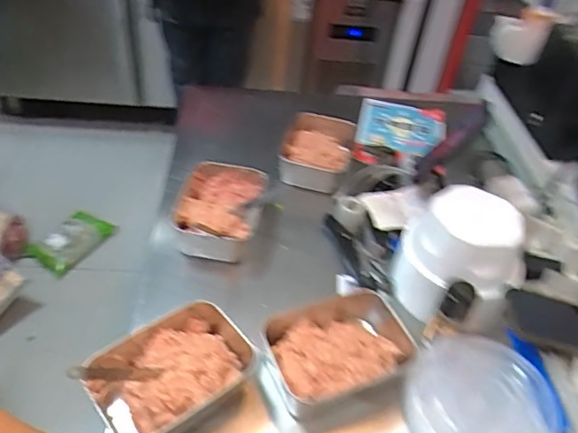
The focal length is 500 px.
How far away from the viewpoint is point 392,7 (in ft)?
8.405

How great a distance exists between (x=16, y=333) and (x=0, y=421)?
1.392 m

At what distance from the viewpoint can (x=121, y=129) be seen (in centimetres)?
253.7

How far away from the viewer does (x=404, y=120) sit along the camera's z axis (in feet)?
4.091

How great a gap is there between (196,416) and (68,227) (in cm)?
147.5

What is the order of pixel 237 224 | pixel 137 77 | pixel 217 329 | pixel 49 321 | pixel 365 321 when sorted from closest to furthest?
pixel 217 329 < pixel 365 321 < pixel 237 224 < pixel 49 321 < pixel 137 77

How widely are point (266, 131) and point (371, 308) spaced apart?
54.9 cm

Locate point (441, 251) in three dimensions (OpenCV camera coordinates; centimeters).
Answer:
(20.6, 4.7, 67.9)

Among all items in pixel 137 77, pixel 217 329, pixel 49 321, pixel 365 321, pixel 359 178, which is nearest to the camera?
pixel 217 329

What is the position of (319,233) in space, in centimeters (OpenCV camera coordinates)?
(5.3, 3.0, 87.2)

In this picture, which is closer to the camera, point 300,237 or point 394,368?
point 394,368

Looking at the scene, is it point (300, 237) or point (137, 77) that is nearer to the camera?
point (300, 237)

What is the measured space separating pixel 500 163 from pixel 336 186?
46.8cm

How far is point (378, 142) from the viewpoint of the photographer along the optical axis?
1.137 metres

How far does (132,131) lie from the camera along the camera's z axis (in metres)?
2.522

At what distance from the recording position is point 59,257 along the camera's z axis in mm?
1782

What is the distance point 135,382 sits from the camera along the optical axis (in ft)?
1.890

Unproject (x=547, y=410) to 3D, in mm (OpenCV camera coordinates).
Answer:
(314, 236, 612)

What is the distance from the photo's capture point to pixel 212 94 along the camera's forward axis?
117.7cm

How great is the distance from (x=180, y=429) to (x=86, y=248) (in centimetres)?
141.3

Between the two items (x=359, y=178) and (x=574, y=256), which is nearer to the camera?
(x=574, y=256)

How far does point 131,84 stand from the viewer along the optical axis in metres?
2.412

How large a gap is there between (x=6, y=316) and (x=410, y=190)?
1380mm
